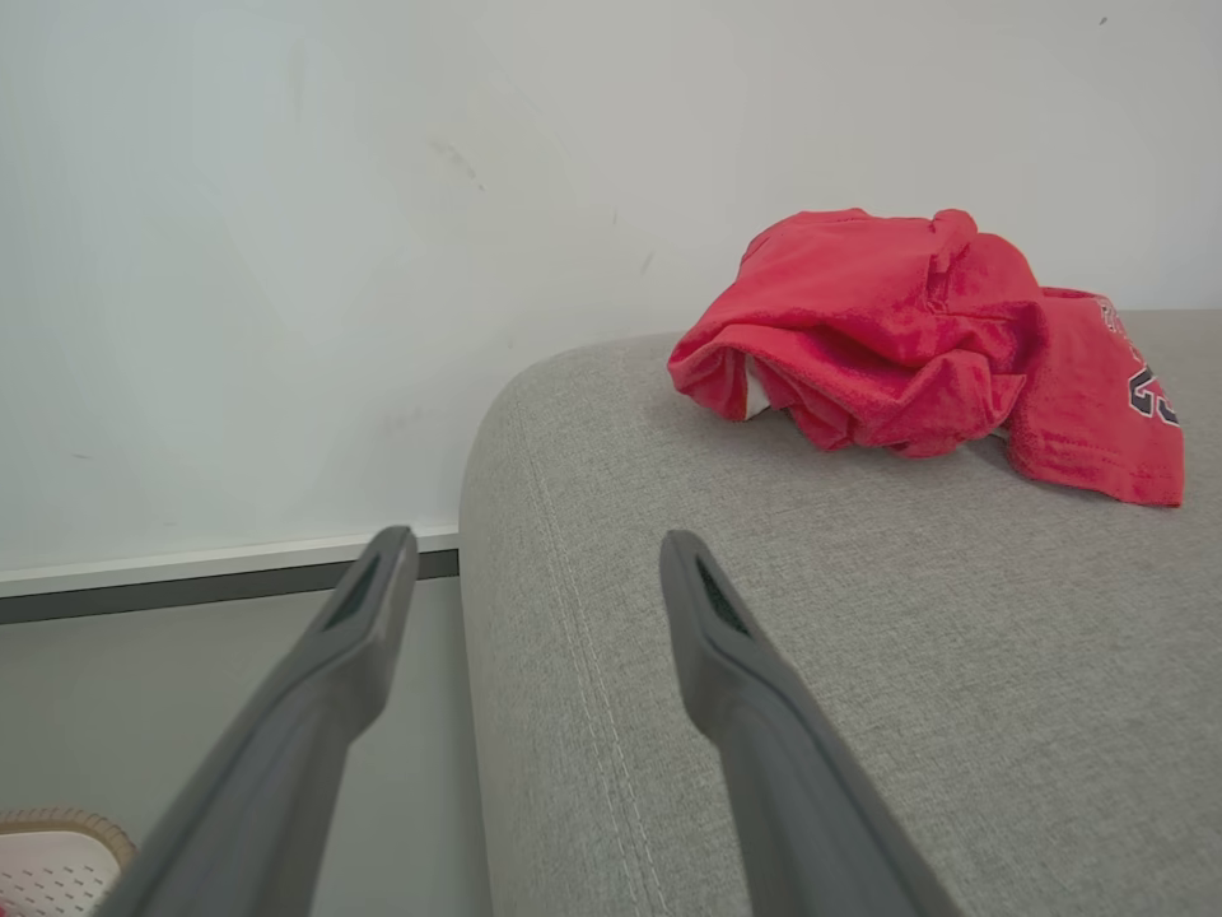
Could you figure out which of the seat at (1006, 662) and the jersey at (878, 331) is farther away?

The jersey.

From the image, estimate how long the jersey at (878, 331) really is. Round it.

About 19 cm.

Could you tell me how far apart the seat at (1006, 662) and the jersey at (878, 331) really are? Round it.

About 13 cm.

